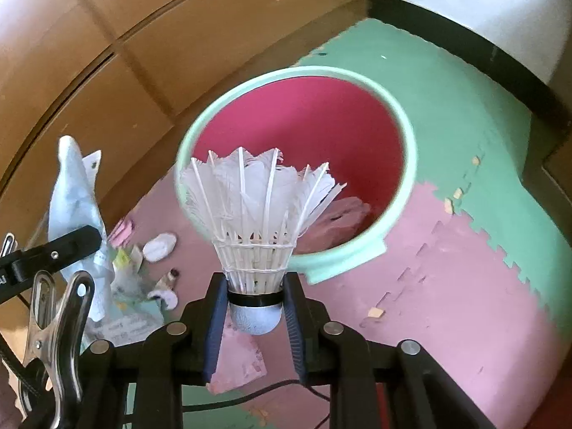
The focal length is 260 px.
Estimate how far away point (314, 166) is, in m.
0.450
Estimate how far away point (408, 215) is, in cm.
42.5
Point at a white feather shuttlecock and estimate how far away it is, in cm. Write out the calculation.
Pixel: (253, 203)
Opposite edges: (186, 167), (297, 238)
Apparent size = √((297 - 186)² + (238 - 167)²) = 132 px
True size ≈ 5.9 cm
Distance = focal length × true size / apparent size = 260 × 5.9 / 132 = 11.6 cm
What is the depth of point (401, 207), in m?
0.196
